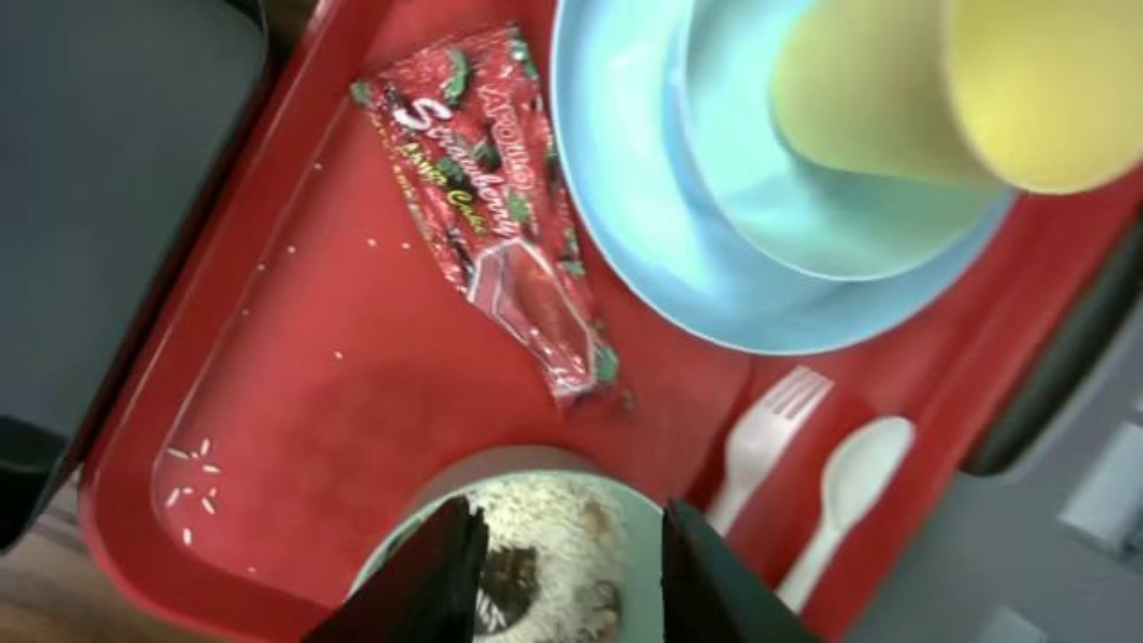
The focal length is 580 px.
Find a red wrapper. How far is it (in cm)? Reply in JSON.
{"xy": [454, 104], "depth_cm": 18.6}
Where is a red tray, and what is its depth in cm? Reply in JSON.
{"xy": [324, 367], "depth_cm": 20.0}
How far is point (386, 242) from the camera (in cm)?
19.6
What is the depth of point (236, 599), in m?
0.206
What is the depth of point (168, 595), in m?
0.194
